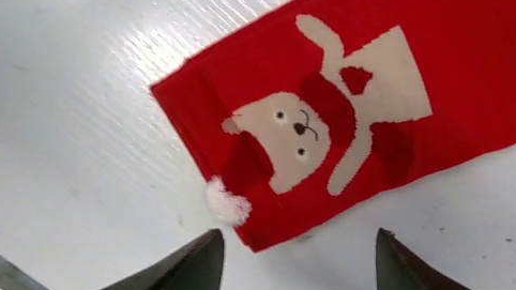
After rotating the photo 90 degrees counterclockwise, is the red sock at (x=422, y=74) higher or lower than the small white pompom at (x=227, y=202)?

higher

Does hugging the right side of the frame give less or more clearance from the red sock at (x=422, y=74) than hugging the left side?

less

